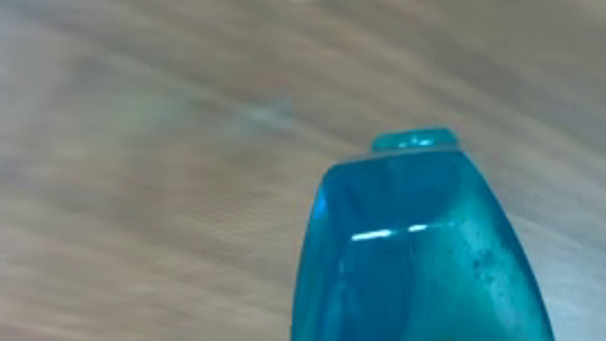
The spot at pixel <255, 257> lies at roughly 27.6 cm from the camera.
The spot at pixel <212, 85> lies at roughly 26.3 cm from the camera.
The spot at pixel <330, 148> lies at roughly 27.7 cm from the camera.
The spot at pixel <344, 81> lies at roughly 27.5 cm from the camera.
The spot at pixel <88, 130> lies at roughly 25.5 cm from the camera.
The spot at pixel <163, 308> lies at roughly 27.1 cm from the camera.
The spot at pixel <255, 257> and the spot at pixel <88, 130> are 7.3 cm apart.
